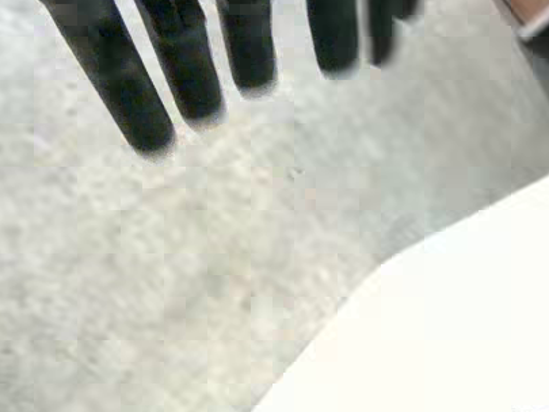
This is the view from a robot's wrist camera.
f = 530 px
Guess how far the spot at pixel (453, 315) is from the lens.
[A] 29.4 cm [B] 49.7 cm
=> [B]
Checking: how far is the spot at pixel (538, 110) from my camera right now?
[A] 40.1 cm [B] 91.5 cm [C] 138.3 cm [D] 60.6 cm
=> [C]
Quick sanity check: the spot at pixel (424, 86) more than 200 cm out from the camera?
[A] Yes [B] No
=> [B]
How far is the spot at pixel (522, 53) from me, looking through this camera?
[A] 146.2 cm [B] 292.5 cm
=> [A]
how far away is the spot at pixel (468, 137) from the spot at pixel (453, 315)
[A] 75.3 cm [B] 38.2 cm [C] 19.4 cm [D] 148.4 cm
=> [A]
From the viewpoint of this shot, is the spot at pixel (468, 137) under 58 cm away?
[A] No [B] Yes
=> [A]
